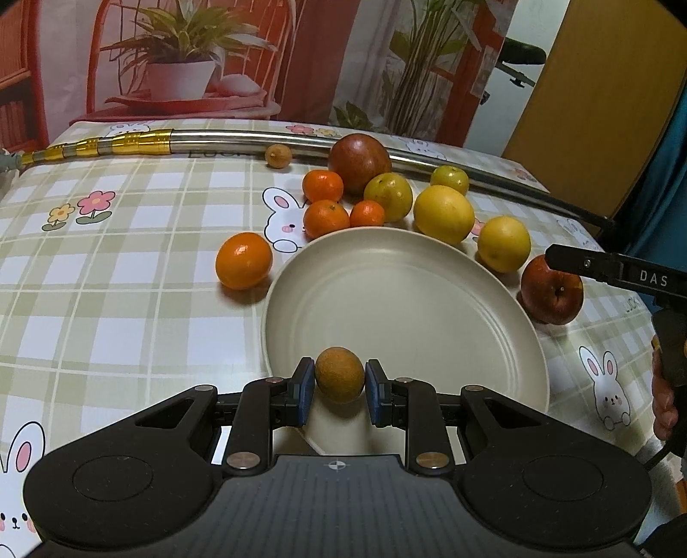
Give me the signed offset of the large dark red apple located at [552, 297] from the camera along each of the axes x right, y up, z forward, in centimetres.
(18.6, -0.7, 23.3)
